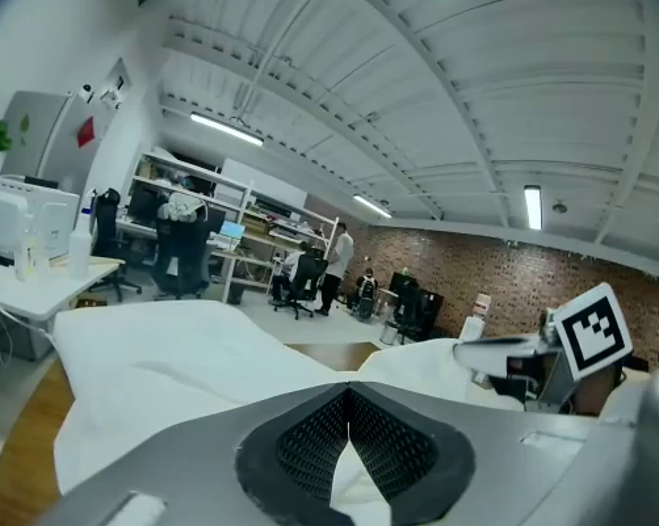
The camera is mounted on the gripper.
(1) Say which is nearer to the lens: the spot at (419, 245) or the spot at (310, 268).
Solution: The spot at (310, 268)
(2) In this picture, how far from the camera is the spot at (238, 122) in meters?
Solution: 2.95 meters
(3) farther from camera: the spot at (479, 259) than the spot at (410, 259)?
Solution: No
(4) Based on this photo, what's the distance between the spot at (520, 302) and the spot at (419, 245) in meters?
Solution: 2.43 meters
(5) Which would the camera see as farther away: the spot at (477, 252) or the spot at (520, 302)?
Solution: The spot at (477, 252)
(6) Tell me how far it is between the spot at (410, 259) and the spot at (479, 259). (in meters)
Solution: 1.57 meters
